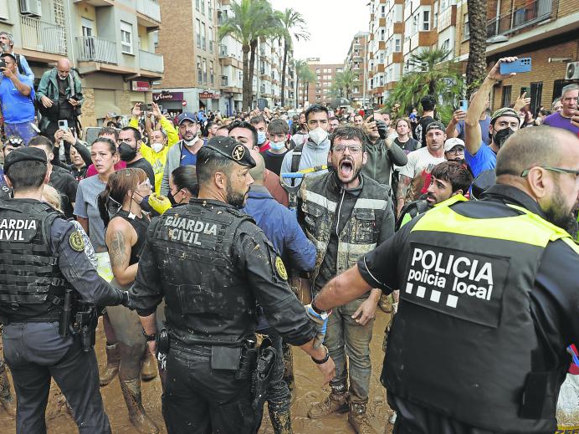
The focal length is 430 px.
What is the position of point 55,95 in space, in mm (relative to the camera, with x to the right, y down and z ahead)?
(-4234, -2196, 7759)

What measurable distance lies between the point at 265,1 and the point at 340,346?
127 ft

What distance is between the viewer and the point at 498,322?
5.04 ft

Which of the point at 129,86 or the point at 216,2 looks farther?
the point at 216,2

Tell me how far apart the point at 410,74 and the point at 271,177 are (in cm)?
1113

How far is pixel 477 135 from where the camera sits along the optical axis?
13.0 feet

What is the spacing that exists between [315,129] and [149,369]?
137 inches

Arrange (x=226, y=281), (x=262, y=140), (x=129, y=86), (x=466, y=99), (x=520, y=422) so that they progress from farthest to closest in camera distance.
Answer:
(x=129, y=86) → (x=466, y=99) → (x=262, y=140) → (x=226, y=281) → (x=520, y=422)

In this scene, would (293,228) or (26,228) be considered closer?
(26,228)

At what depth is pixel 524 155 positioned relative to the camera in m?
1.77

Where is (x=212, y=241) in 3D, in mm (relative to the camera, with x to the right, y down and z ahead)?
(-409, 128, 2276)

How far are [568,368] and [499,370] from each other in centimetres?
33

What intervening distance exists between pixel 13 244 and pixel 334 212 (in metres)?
2.22

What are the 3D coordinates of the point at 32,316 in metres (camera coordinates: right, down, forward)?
(-1.63, 0.63, 2.71)

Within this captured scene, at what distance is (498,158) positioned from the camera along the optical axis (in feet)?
6.11

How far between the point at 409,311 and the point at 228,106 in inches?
2012

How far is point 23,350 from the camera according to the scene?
2.69 m

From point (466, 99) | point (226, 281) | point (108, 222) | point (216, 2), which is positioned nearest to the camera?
point (226, 281)

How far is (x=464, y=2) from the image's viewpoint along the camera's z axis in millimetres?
25356

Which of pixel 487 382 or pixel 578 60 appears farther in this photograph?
pixel 578 60

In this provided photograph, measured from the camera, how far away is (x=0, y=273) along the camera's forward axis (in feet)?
8.69

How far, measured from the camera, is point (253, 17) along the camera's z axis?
36016 mm

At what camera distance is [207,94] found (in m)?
38.2
